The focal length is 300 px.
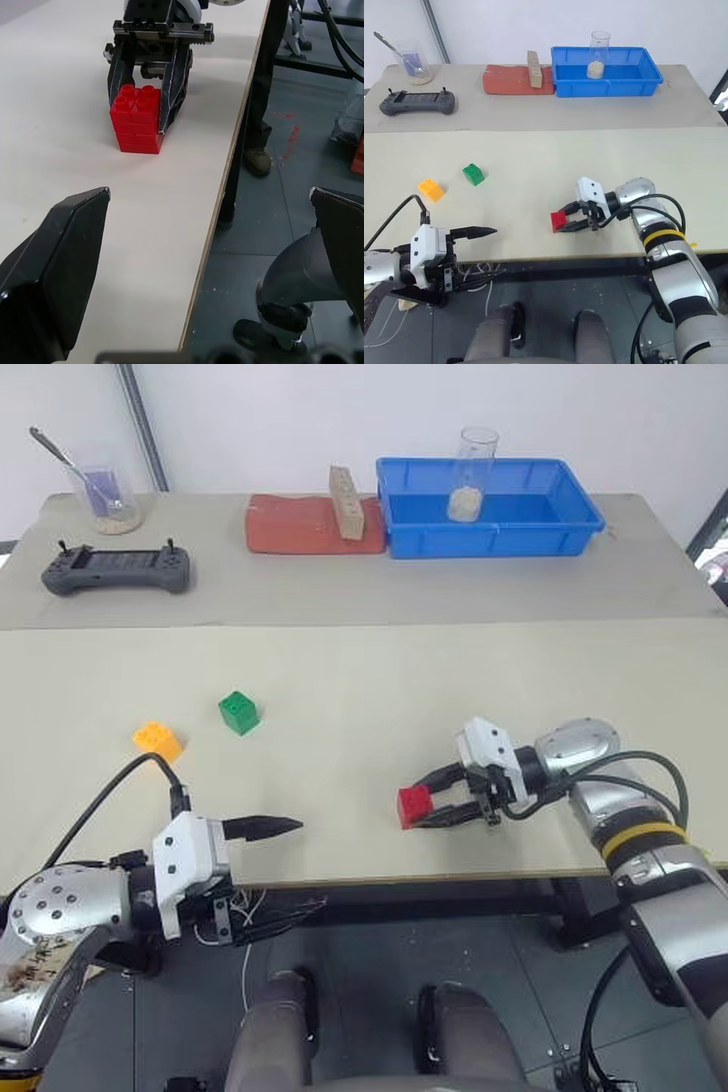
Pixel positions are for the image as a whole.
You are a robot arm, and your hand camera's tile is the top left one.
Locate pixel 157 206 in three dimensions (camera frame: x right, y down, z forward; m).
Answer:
(-0.016, 0.016, 0.193)

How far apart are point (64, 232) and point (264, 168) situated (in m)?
1.143

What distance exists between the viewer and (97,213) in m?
0.091

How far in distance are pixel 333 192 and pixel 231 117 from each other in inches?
6.75

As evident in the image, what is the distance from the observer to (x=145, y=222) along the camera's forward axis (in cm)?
18.5

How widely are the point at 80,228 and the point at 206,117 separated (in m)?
0.199

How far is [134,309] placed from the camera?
5.79 inches

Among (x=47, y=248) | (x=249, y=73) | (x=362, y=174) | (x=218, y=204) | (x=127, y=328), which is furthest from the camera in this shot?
(x=362, y=174)

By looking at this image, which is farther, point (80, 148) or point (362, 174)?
point (362, 174)

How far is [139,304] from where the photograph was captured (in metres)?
0.149

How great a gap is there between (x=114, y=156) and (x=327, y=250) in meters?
0.171

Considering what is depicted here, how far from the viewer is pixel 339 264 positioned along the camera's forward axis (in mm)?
85

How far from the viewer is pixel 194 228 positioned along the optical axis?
180mm

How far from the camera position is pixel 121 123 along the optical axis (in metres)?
0.211

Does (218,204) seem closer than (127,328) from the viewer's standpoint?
No

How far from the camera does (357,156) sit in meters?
1.113

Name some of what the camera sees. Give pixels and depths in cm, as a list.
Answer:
- red cube (136, 117): 20.6 cm

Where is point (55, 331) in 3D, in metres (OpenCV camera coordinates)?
(-0.028, 0.033, 0.066)
